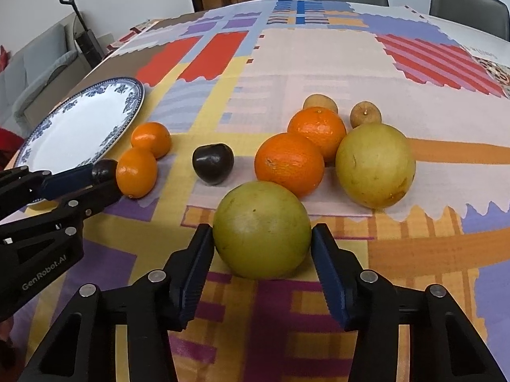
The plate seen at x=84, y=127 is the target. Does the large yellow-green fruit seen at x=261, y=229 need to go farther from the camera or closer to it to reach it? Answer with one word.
farther
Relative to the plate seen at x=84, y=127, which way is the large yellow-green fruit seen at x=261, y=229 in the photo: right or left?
right
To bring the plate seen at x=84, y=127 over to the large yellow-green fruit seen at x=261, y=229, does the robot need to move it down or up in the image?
down
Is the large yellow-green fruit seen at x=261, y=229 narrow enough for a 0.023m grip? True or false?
false
